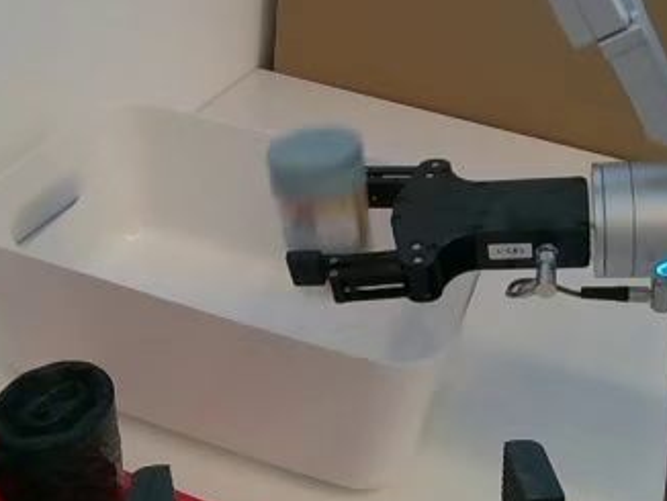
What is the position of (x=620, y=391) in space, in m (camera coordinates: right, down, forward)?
(0.196, 0.096, 0.561)

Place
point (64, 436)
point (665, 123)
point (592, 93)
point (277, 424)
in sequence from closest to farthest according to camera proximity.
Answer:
point (64, 436), point (665, 123), point (277, 424), point (592, 93)

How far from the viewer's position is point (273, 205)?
60.2cm

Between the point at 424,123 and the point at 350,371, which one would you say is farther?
the point at 424,123

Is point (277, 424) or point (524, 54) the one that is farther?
point (524, 54)

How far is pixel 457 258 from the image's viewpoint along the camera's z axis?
1.314 feet

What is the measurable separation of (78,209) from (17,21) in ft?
0.46

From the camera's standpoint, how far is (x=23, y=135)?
60.5cm

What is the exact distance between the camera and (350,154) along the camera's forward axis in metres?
0.41

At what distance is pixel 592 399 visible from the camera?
0.55 meters

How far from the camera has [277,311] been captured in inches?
23.33

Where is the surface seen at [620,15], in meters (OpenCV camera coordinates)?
(0.112, -0.092, 0.313)

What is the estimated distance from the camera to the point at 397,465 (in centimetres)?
46.3

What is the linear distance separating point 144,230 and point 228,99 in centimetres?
29.0

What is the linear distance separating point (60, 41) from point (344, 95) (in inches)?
15.01

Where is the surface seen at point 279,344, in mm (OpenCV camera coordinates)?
(-28, 47, 411)

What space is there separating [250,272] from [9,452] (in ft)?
1.14

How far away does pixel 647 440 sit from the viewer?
1.725ft

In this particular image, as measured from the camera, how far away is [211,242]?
0.63 meters

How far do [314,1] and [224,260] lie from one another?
400mm

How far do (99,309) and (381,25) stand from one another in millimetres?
551

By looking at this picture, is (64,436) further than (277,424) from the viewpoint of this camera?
No

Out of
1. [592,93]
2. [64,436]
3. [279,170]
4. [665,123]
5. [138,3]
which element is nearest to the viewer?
[64,436]
